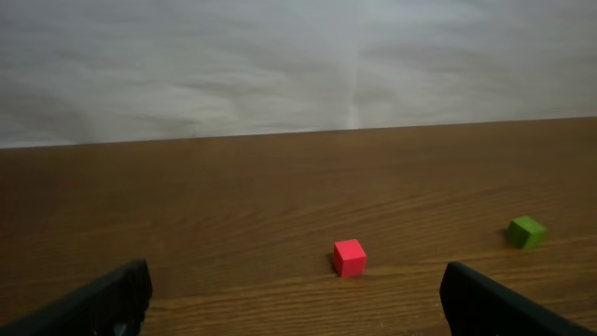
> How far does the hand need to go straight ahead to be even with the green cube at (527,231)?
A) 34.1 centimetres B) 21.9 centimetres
B
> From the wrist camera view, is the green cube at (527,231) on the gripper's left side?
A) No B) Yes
A
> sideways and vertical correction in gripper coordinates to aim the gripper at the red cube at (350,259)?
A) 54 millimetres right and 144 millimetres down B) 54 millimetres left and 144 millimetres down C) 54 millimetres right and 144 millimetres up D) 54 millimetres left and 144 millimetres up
A
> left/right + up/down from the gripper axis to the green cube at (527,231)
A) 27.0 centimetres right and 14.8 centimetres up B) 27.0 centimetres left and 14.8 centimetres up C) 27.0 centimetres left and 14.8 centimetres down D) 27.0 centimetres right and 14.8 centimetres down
D
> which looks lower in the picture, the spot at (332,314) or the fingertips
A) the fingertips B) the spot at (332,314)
B
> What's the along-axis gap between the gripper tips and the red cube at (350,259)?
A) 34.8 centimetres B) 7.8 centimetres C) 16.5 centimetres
C
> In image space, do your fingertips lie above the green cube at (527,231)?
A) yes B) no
B
